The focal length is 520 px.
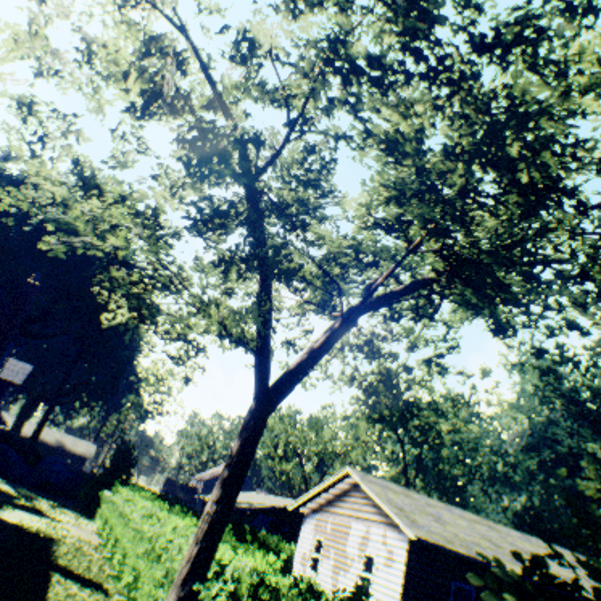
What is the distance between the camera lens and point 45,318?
58603 millimetres

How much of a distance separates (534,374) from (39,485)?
6466cm

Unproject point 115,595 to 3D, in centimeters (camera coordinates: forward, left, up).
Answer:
(1590, 537, -825)

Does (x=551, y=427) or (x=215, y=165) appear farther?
(x=551, y=427)

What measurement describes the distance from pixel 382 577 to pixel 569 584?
2069 centimetres

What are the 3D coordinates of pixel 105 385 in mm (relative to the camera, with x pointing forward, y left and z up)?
(68502, 25668, -10602)

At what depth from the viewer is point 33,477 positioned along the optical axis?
44.7 m

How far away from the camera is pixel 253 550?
11.9 metres

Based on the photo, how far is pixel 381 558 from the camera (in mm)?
22408

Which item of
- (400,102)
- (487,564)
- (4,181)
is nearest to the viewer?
(400,102)

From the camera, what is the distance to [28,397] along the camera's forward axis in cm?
7400

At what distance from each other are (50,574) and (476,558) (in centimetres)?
1445

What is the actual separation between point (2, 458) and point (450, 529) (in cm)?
3572

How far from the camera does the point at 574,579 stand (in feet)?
10.6

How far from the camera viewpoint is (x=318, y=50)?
5.75 m

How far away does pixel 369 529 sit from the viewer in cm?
2387

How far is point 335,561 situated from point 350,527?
5.36ft

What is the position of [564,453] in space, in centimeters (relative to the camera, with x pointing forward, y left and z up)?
(7281, -3418, -1906)

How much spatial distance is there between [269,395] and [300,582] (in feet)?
10.2

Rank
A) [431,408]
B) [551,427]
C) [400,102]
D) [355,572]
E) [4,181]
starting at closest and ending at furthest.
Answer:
[400,102]
[355,572]
[431,408]
[4,181]
[551,427]

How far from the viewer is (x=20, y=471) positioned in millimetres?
44066

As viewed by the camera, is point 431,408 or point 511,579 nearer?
point 511,579

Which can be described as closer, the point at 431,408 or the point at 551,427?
the point at 431,408
